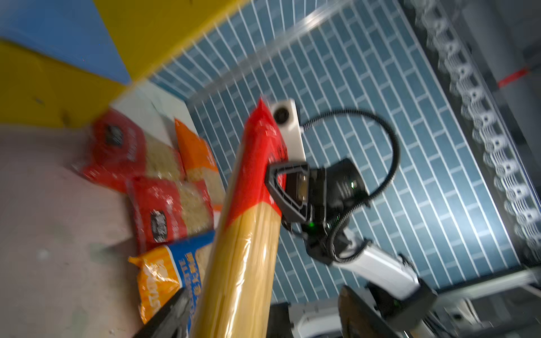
Please report the distance between the lens and the point at column 360, row 158. I need it in mm. No need to be exact.
around 695 millimeters
The point at column 111, row 102: less than 400 millimeters from camera? Yes or no?
yes
How far into the scene is the point at column 438, row 64, counting from the camera in mm? No need to be exact.
around 626 millimeters
Between the point at column 337, row 194 and the point at column 131, row 217, what's the distance in mm? No need to be exact.
around 361 millimeters
Estimate the camera's range to the point at column 94, row 305. I need it in mm. No need to be exact.
around 253 millimeters
What is the direct line distance between the point at column 111, row 102 and the point at column 223, row 55 in mm? No need to be exact.
around 500 millimeters
